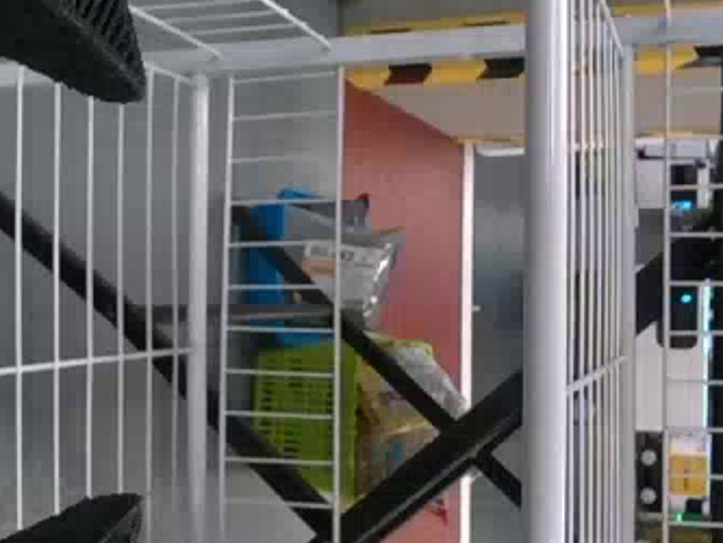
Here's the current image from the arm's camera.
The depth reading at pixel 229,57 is 55 cm.
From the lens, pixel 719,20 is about 44 cm away.
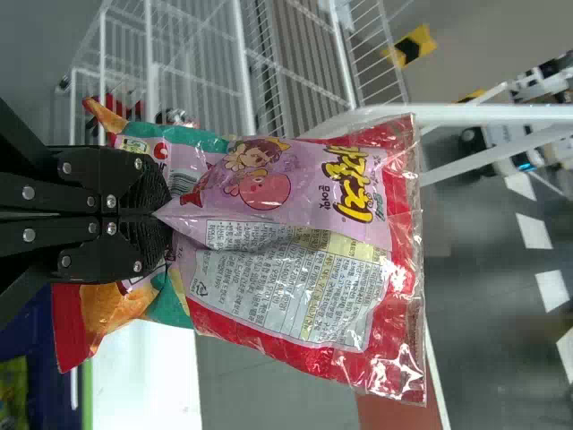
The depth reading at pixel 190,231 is 16 cm.
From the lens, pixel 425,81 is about 197 cm away.
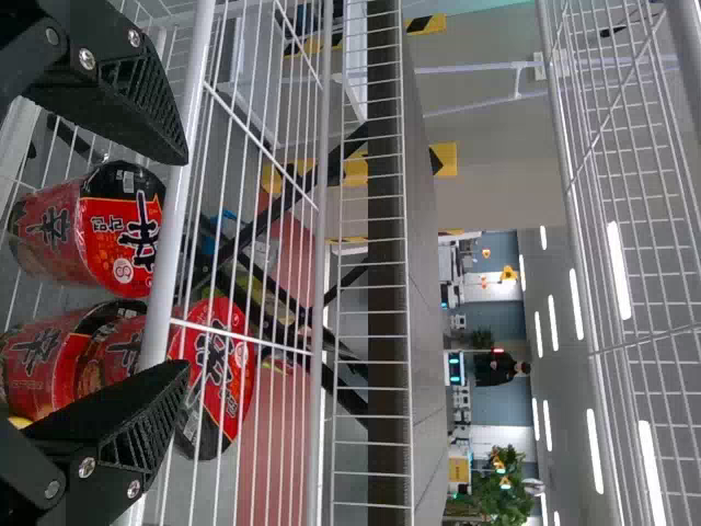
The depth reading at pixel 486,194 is 182 cm.
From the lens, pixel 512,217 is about 206 cm away.
